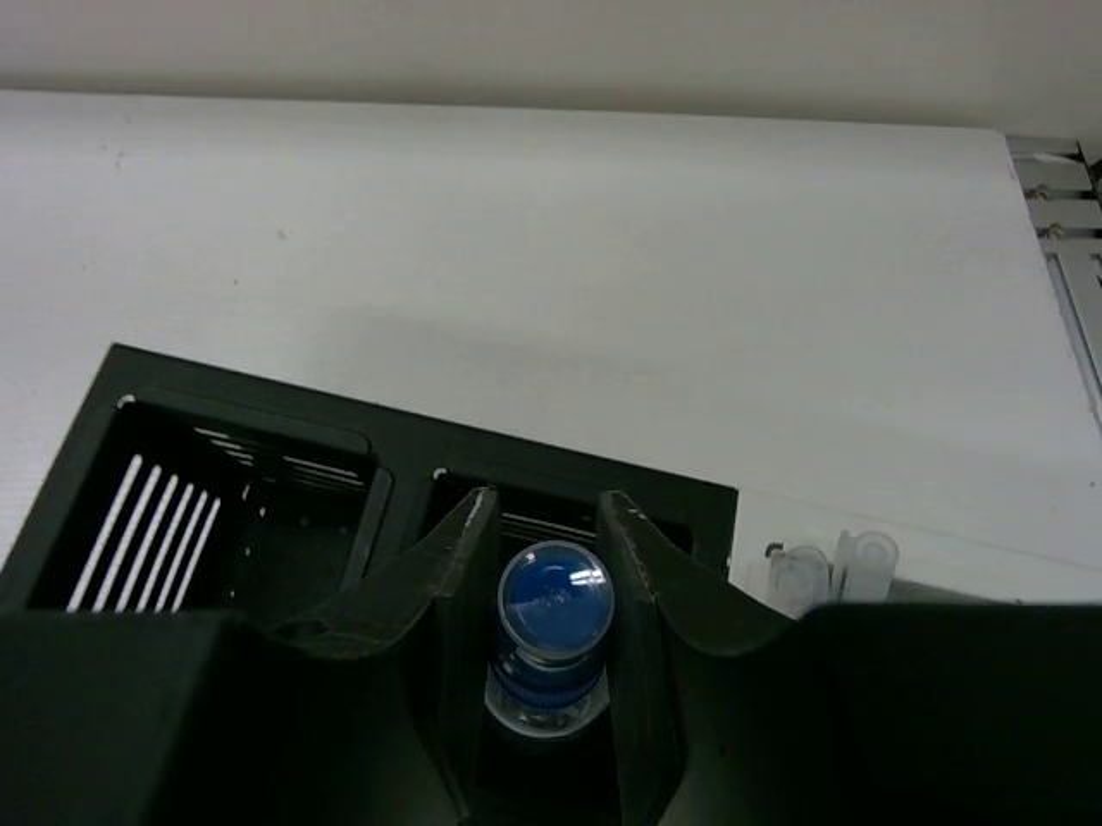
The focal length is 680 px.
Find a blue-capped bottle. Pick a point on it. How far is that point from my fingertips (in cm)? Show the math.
Where the fingertips would meet: pixel (545, 505), depth ≈ 14.9 cm
Blue-capped bottle: pixel (557, 601), depth ≈ 10.9 cm
Ahead = object depth - fingertip depth = 10.9 - 14.9 = -4.0 cm
Right of the fingertips ≈ 0.2 cm
Down from the fingertips ≈ 1.0 cm
Straight-line distance = √(ahead² + right² + down²) = √((-4.0)² + 0.2² + 1.0²) = 4.1 cm
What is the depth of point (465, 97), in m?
0.393
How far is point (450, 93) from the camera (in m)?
0.390
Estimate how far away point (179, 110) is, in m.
0.375
